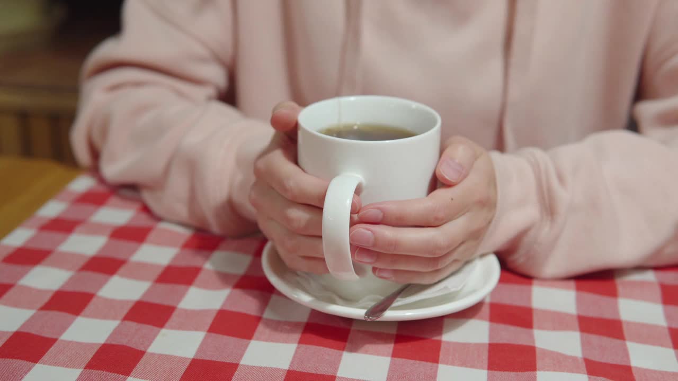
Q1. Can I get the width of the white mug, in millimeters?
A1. 83

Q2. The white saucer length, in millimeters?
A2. 143

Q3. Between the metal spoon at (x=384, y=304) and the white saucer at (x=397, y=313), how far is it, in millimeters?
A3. 10

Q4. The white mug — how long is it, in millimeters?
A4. 124

